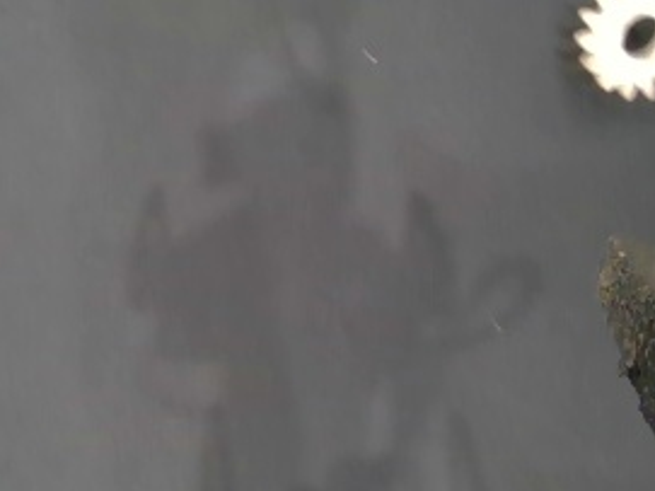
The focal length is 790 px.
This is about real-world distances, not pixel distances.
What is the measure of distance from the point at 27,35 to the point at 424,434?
9.27 inches

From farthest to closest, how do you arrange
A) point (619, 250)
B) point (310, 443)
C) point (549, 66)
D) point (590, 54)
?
point (310, 443), point (549, 66), point (590, 54), point (619, 250)

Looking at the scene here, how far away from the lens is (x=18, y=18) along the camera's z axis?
301mm

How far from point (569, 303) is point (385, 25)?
0.14m

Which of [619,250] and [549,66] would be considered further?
[549,66]

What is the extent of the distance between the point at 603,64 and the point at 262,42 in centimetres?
12.5

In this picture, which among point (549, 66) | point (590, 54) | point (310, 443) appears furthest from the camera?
point (310, 443)

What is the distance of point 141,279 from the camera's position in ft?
1.07

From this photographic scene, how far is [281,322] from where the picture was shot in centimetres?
33.4

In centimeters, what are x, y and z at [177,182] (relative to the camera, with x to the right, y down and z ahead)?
(-6.2, -2.6, 31.9)

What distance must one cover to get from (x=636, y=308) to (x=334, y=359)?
0.743 ft

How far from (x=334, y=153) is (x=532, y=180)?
80 millimetres

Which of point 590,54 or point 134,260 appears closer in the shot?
point 590,54

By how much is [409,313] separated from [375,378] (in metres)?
0.03

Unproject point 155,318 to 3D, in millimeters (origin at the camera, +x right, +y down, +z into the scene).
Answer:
(-74, 31, 330)

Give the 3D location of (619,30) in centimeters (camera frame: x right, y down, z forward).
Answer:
(10.2, -7.6, 29.4)

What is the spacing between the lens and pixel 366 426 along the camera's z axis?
1.131ft

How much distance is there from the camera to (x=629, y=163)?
328 mm

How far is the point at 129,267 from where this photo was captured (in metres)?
0.32

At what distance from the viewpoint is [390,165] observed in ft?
1.06

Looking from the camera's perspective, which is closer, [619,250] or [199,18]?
[619,250]

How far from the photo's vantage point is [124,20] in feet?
1.00

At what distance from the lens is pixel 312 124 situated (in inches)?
12.52
